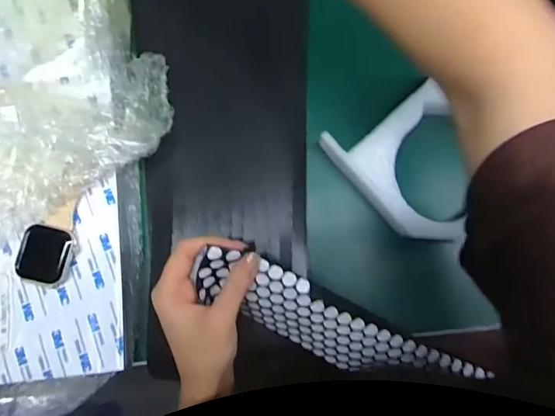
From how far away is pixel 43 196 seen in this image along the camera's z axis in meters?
0.32

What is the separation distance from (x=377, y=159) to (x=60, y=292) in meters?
0.26

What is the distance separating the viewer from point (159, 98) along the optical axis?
0.32m

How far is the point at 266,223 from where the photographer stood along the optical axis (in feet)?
1.17

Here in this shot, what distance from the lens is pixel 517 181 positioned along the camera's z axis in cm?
18.7

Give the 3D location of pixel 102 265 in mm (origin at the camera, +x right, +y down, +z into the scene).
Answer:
(-130, 42, 325)

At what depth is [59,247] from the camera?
0.31 m

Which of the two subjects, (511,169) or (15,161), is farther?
(15,161)

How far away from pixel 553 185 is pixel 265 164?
0.736 ft

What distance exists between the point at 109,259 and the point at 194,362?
100mm

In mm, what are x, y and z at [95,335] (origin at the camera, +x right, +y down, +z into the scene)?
(-131, 92, 317)

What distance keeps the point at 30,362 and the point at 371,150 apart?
0.961 ft

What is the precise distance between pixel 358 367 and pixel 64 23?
351 mm

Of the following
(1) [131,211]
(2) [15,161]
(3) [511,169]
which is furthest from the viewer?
(1) [131,211]

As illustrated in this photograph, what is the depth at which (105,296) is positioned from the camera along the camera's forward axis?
322mm

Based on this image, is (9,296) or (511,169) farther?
(9,296)

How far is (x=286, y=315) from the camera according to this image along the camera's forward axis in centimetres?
31.9

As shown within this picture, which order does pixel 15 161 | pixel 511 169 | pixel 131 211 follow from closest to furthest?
pixel 511 169 < pixel 15 161 < pixel 131 211

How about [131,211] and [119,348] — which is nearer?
[119,348]

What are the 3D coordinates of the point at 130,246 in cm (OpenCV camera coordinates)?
(-11.6, 3.0, 34.5)

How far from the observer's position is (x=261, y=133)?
369 mm

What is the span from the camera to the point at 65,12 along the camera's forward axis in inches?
13.33

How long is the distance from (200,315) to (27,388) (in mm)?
155
